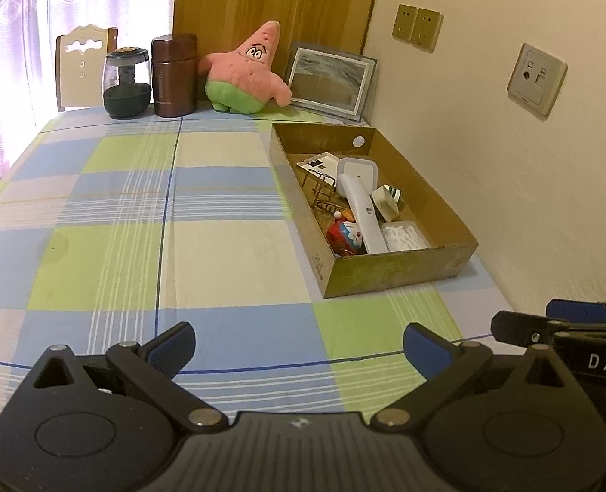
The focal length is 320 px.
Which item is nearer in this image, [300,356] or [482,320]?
[300,356]

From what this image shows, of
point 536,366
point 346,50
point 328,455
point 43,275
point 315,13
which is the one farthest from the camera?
point 346,50

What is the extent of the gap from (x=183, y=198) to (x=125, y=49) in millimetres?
459

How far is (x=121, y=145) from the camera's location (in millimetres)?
558

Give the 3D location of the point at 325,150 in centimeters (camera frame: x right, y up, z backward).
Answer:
(4.4, 19.0, -61.5)

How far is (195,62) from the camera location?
0.634m

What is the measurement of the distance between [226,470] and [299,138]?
59.1 centimetres

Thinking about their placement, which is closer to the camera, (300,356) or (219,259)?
(300,356)

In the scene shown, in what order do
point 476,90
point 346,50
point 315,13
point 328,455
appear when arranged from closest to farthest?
point 328,455 → point 476,90 → point 315,13 → point 346,50

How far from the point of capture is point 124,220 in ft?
1.352

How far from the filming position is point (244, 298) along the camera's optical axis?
353 millimetres

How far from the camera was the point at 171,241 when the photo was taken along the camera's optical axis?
0.398 metres

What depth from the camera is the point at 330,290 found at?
1.182 ft

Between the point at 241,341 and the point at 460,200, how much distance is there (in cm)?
42.8

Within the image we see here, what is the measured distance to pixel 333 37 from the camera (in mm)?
728

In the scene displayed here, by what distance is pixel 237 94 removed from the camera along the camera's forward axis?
662 millimetres

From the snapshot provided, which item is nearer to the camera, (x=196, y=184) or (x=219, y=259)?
(x=219, y=259)

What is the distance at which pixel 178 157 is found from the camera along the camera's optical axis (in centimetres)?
54.9

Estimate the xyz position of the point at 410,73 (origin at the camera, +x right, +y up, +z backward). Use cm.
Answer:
(23.4, 37.5, -59.9)

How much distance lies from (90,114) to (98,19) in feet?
3.153

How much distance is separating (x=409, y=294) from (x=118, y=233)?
39.9 cm

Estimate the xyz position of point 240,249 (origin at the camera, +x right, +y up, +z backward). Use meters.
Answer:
(-0.081, -0.004, -0.408)

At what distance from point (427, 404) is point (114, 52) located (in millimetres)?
836
